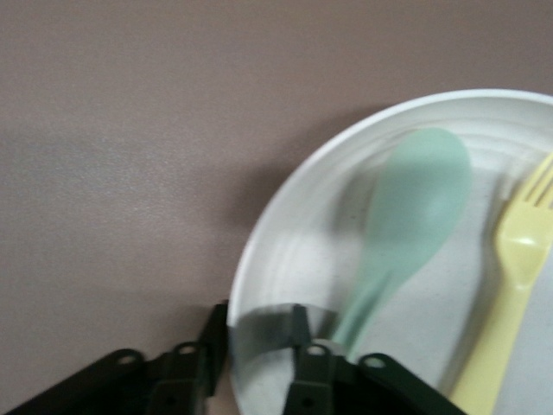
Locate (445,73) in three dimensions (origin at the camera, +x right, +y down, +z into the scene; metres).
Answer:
(0.077, -0.064, 0.153)

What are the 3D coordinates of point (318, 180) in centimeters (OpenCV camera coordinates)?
(1.6, -1.3, 14.1)

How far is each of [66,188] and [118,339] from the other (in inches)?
2.94

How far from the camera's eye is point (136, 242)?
155 millimetres

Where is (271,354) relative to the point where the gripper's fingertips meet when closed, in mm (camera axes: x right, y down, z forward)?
(7, 0, -19)

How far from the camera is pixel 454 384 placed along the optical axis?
15.6 cm

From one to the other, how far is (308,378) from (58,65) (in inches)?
6.57

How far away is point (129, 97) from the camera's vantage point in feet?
0.496

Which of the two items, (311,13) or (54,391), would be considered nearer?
(54,391)

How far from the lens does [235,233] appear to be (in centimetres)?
15.5

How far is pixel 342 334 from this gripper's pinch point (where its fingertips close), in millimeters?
43

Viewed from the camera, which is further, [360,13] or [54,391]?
[360,13]

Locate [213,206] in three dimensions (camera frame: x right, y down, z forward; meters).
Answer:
(-0.030, -0.002, 0.154)

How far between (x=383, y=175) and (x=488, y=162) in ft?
0.165

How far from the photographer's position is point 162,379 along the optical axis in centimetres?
10.4

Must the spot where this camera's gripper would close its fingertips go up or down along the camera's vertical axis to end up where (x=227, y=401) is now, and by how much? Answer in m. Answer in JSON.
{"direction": "down", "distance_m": 0.027}

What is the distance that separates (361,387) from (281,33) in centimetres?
14.7

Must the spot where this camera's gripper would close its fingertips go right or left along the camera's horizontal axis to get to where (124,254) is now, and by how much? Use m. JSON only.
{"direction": "left", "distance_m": 0.061}

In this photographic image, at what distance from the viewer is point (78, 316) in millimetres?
156

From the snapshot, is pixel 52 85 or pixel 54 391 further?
pixel 52 85

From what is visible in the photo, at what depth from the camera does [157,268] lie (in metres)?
0.155

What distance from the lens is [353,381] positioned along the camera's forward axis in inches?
4.31

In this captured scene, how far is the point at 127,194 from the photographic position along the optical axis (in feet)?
0.503

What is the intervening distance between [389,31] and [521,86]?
0.220 feet

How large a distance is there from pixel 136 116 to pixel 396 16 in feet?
0.417
